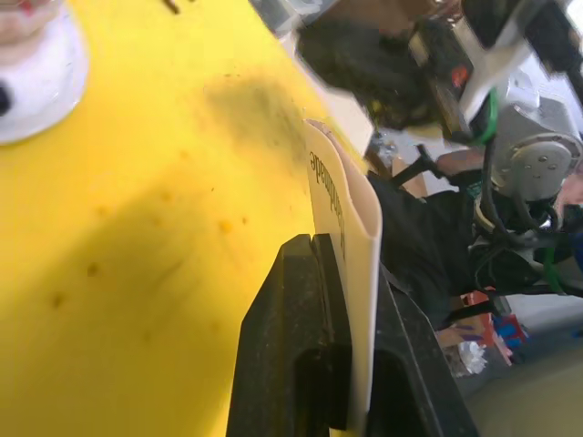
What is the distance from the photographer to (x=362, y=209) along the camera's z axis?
6.2cm

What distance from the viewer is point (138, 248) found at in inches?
5.28

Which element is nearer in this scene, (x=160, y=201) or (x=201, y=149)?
(x=160, y=201)

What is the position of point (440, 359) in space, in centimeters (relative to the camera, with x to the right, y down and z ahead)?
(2.5, 2.4, 6.1)

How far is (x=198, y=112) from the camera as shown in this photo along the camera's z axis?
0.21 m

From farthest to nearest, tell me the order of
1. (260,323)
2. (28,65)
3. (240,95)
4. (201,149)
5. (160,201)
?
(240,95) → (201,149) → (160,201) → (28,65) → (260,323)

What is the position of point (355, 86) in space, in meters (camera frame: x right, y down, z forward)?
(0.036, -0.077, 0.207)

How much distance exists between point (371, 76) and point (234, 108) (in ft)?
0.30

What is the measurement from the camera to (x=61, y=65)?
137mm

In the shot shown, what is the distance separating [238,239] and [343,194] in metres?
0.13

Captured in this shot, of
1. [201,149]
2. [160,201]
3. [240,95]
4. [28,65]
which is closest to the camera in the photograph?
[28,65]

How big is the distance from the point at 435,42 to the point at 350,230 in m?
0.18

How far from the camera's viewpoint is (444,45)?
194mm

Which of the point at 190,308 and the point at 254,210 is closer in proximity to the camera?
the point at 190,308

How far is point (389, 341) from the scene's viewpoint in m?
0.06

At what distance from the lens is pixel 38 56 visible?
0.13 meters

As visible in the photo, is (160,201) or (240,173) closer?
(160,201)

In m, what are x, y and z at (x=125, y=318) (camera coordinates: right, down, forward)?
(-0.056, 0.033, 0.119)

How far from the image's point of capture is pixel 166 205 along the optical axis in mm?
156

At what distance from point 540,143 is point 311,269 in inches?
9.88

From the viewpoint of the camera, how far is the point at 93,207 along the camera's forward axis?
0.13 m

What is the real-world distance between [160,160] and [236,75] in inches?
5.02

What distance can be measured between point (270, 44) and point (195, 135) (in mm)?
197
